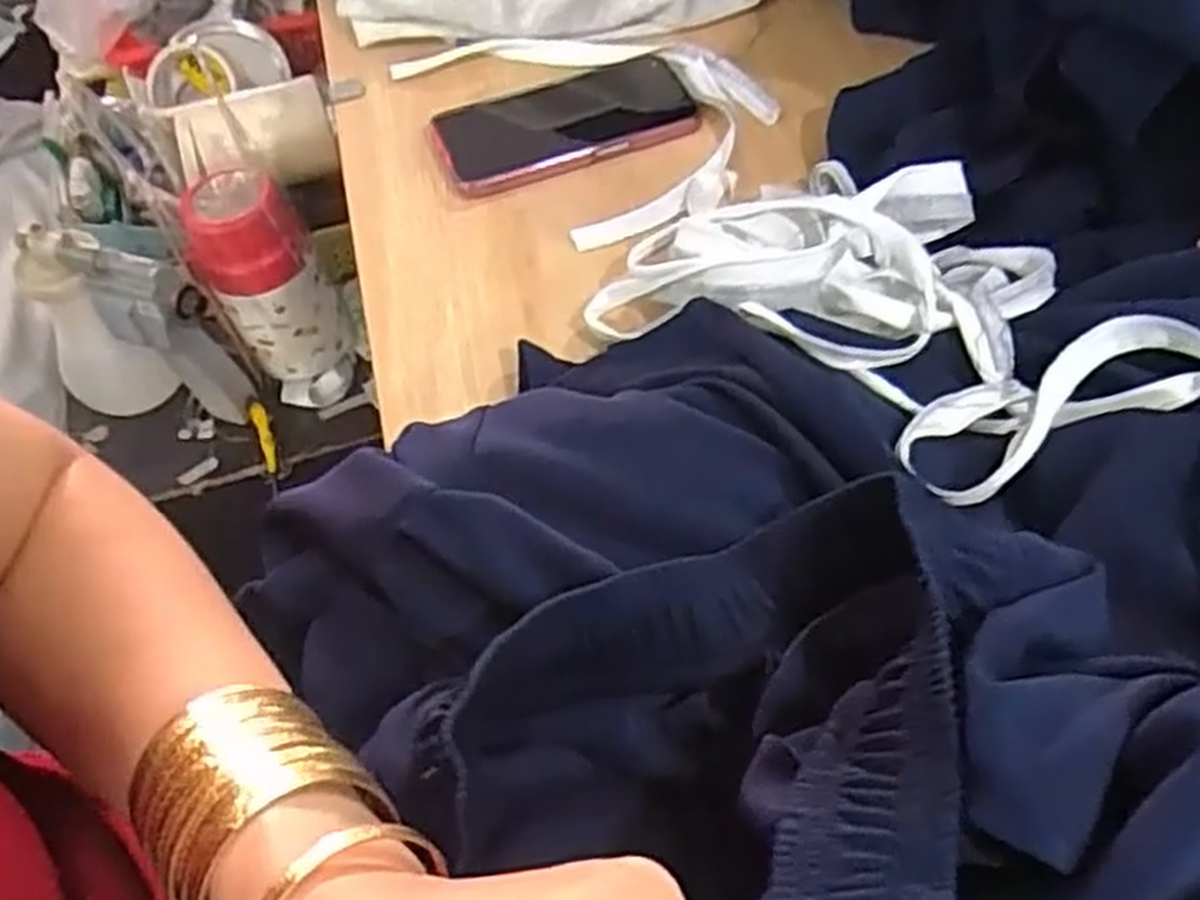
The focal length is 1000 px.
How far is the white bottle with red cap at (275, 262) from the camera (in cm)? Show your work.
Opposite edges: (211, 175), (314, 378)
Real size ~ 20.8 cm
Size in pixels = sqrt((314 - 211)**2 + (378 - 175)**2) = 228 px
Distance = focal length * real size / size in pixels = 1000 * 20.8 / 228 = 91.2 cm
